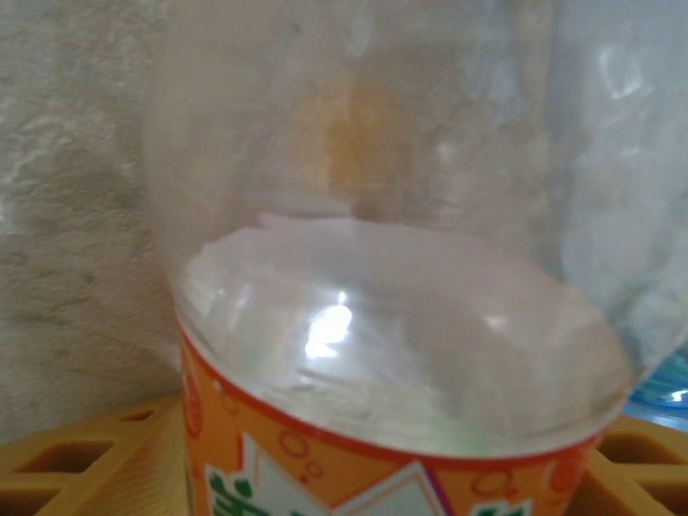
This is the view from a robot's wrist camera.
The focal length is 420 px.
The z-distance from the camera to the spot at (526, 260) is 4.3 inches.
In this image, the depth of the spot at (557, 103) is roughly 3.7 inches.
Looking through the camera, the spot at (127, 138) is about 2.6 inches away.
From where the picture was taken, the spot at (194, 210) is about 3.0 inches away.
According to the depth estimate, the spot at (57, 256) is 2.8 inches from the camera.
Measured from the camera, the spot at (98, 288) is 2.9 inches away.
